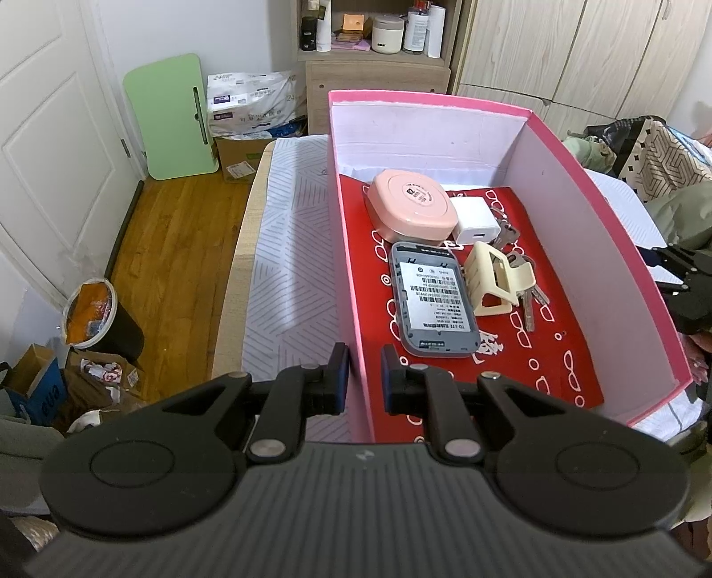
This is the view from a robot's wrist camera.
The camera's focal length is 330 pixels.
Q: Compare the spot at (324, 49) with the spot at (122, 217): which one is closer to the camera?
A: the spot at (324, 49)
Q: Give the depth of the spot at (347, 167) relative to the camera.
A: 32.1 centimeters
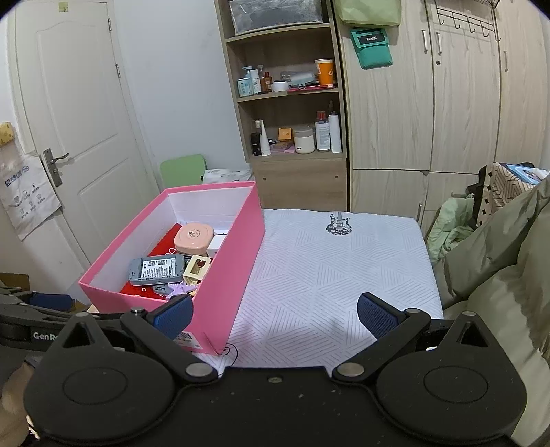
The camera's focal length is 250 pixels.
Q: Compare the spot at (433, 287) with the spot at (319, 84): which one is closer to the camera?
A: the spot at (433, 287)
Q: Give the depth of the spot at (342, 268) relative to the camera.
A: 39.8 centimeters
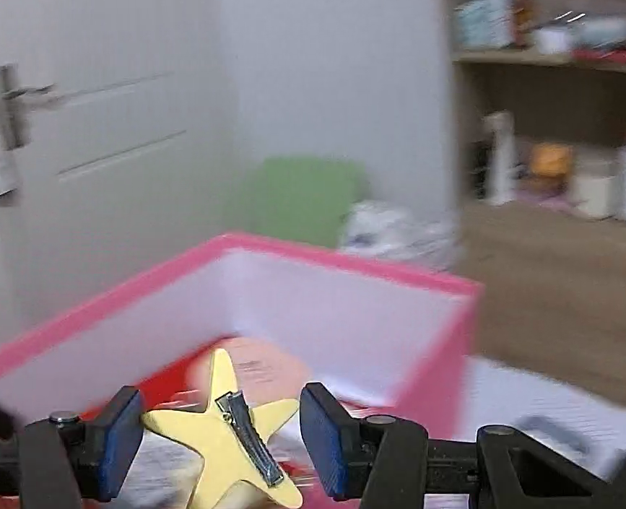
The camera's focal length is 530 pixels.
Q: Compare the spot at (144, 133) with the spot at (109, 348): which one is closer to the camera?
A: the spot at (109, 348)
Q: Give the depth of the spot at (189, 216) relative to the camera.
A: 161.8 centimeters
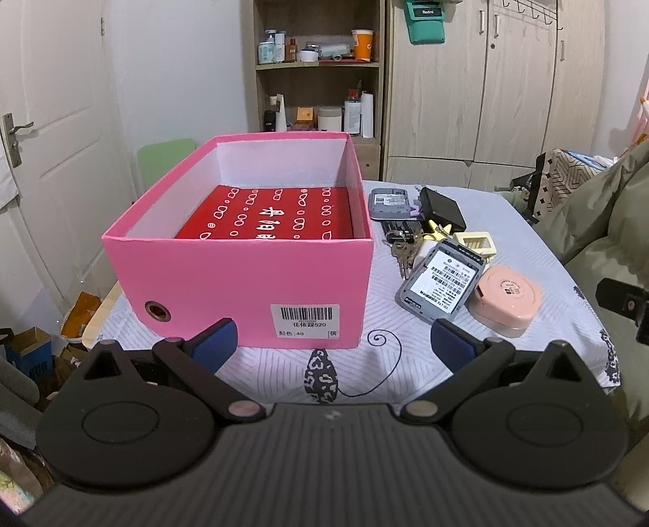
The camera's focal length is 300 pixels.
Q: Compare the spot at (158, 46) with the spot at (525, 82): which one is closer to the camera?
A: the spot at (525, 82)
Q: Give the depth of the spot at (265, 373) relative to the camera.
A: 22.8 centimeters
